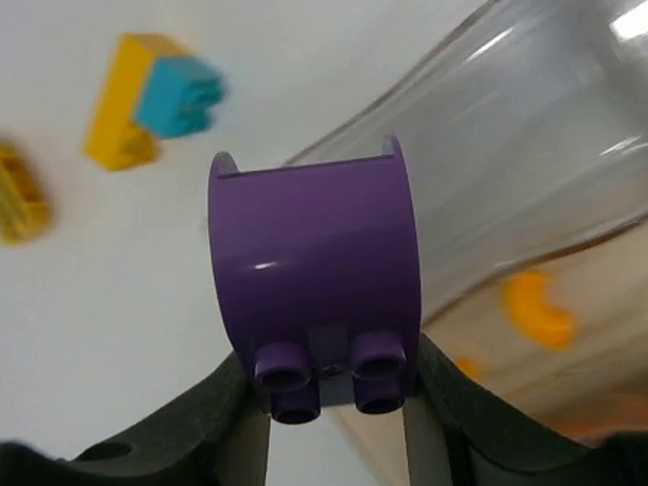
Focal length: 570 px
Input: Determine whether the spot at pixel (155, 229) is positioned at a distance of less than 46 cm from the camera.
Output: yes
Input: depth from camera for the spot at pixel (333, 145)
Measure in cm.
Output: Maybe 27 cm.
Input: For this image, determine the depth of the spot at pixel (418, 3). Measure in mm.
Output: Its depth is about 235 mm.
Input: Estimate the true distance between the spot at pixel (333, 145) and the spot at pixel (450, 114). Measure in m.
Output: 0.06 m
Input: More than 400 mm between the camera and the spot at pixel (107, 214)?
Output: no
